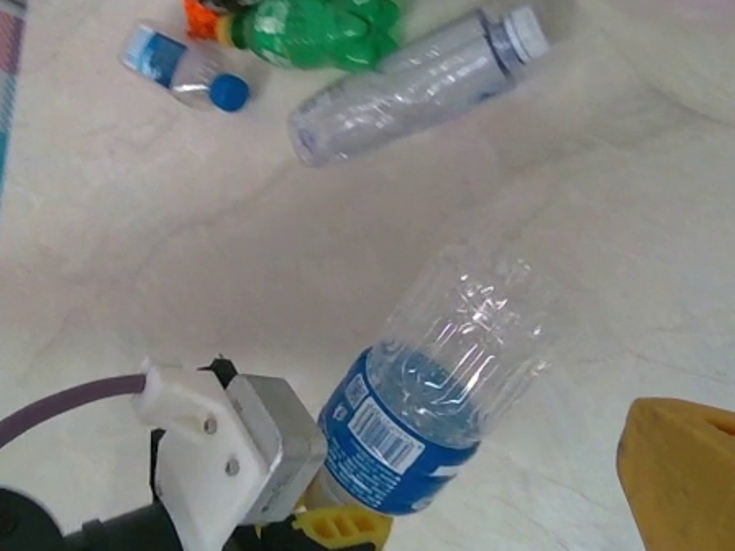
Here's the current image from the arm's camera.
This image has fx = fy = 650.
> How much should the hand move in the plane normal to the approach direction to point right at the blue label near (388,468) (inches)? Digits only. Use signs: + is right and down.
1.5, 5.7
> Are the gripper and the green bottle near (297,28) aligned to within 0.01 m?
No
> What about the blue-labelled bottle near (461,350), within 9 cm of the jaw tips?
No
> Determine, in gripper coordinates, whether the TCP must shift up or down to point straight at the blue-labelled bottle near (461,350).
down
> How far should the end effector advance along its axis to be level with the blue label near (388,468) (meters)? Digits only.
0.121
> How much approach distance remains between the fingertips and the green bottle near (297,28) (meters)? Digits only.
0.410
